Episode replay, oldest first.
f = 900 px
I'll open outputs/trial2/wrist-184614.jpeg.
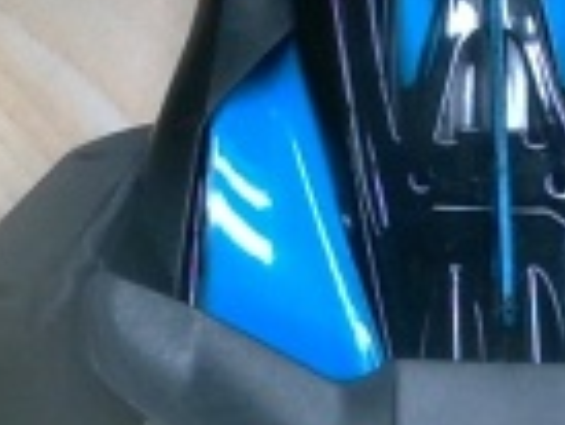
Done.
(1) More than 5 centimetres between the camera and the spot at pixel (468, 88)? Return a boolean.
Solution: true
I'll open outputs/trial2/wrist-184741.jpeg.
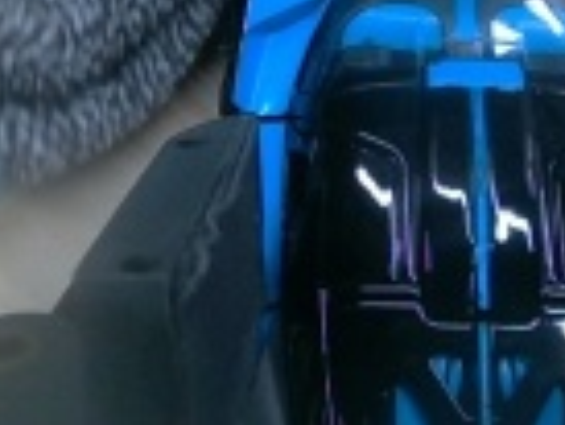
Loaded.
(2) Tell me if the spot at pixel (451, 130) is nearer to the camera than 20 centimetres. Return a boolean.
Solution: true
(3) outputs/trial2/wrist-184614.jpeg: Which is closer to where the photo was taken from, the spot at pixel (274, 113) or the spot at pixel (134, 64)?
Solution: the spot at pixel (274, 113)
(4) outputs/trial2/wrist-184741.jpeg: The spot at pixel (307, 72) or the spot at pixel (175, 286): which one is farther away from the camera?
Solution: the spot at pixel (307, 72)
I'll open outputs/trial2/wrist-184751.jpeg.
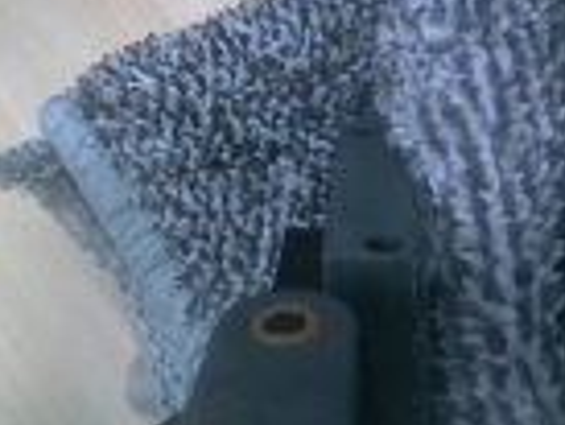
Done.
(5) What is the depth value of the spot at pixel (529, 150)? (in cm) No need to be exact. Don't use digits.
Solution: eight centimetres
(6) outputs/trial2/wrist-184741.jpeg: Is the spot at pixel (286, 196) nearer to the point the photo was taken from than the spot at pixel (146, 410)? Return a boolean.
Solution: false
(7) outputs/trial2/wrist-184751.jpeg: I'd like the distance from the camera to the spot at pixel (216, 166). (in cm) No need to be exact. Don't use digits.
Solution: ten centimetres
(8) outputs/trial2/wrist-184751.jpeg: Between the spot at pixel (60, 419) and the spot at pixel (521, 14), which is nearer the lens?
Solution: the spot at pixel (521, 14)
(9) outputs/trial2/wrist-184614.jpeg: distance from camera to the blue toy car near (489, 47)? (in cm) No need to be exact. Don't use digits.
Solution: seven centimetres
